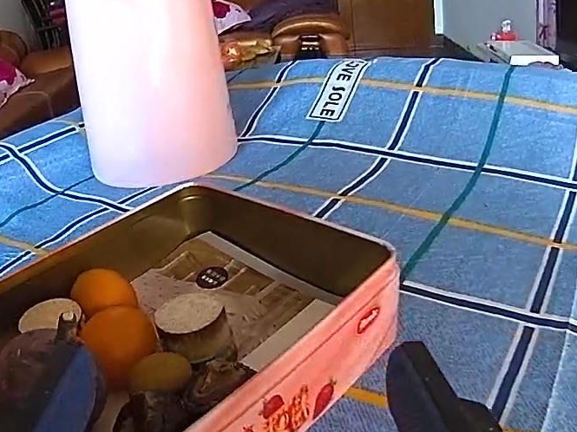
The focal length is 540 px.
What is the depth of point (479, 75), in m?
0.430
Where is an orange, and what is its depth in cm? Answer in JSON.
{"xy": [99, 287], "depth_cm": 26.2}
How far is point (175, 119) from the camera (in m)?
0.433
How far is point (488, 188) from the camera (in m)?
0.359
